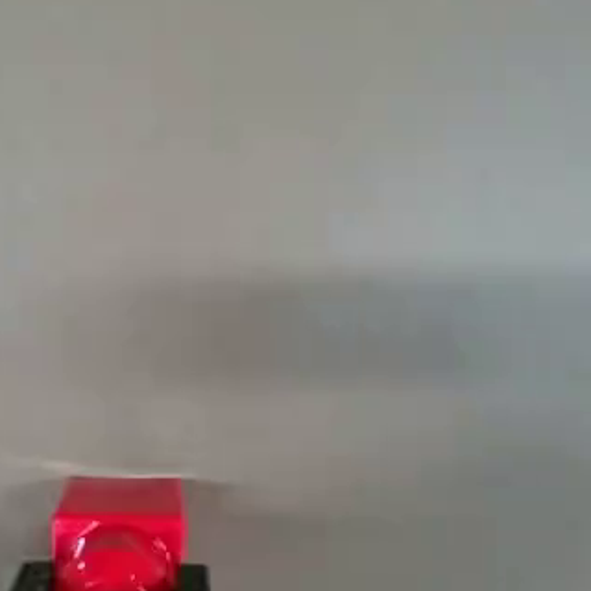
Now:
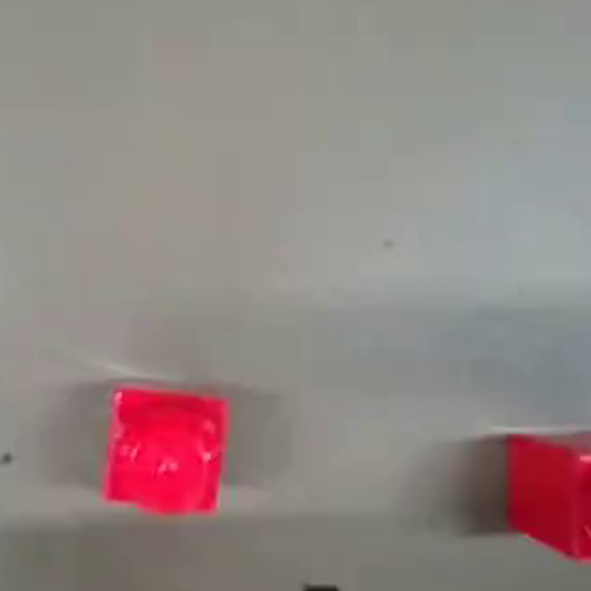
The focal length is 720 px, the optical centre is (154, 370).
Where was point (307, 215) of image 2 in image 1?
out of view
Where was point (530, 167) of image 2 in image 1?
out of view
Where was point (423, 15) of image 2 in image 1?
out of view
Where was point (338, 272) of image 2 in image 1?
out of view
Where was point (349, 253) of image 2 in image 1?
out of view
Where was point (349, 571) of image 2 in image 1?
out of view
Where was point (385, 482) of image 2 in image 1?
out of view
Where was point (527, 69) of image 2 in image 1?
out of view
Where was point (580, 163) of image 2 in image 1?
out of view
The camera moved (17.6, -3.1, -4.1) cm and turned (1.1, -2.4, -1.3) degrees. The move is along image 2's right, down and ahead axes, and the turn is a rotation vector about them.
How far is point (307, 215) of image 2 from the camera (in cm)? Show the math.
Match in image 1: out of view, so can't triangulate
Depth: about 22.8 cm
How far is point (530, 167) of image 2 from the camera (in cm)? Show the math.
Match in image 1: out of view, so can't triangulate
Depth: about 22.6 cm
